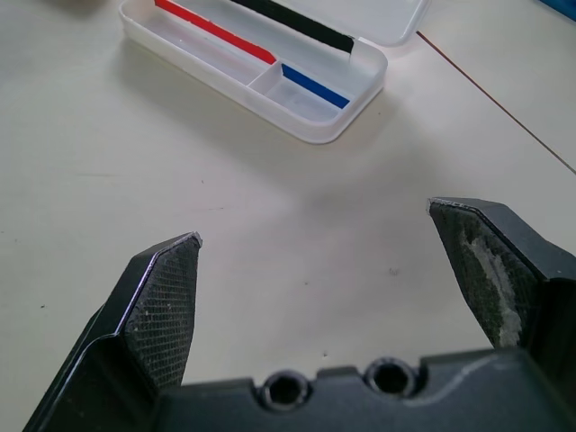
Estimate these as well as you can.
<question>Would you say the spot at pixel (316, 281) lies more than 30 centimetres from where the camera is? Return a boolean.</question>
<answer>false</answer>
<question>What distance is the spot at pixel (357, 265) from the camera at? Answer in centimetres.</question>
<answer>Close to 18.7 centimetres.</answer>
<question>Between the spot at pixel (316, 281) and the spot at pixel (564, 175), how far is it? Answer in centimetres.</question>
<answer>That's roughly 18.1 centimetres.</answer>
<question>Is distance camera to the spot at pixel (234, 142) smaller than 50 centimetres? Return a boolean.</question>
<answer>true</answer>
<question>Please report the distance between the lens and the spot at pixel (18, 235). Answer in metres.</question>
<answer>Approximately 0.190 metres.</answer>
